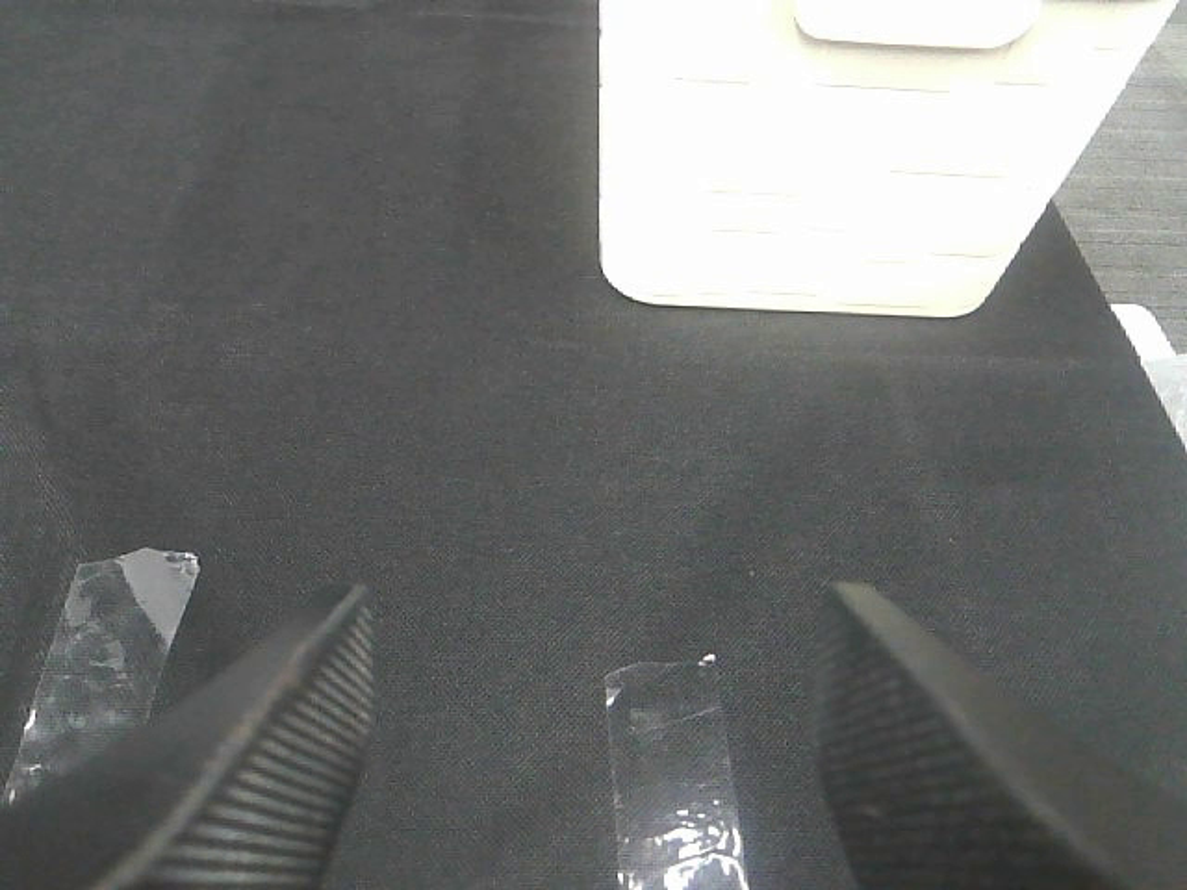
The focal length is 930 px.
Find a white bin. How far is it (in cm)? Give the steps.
Pixel: (833, 204)
Edges: (599, 158), (1078, 158)
Span in the image = 1078 - 599 = 479 px
True span: about 20.6 cm
Depth = focal length * true span / span in the image = 930 * 20.6 / 479 = 40.0 cm
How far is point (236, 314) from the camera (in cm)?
47.0
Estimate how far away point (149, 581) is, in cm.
37.7
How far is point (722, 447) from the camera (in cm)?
43.1
